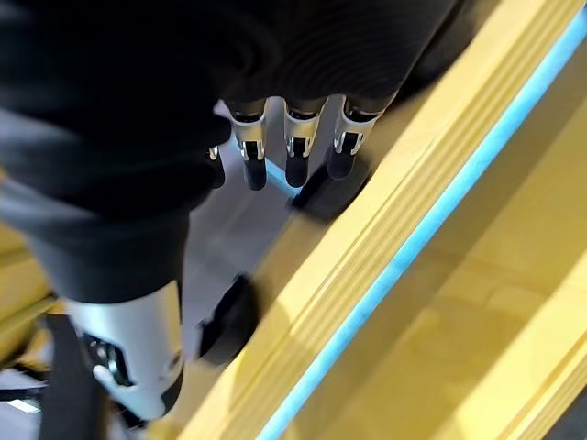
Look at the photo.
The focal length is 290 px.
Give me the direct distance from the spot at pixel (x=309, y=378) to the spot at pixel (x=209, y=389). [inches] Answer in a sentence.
The vector from the spot at pixel (x=309, y=378) to the spot at pixel (x=209, y=389) has a length of 2.5 inches.

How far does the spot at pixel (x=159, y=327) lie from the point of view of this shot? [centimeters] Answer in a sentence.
In camera coordinates, the spot at pixel (x=159, y=327) has a depth of 7.4 centimeters.

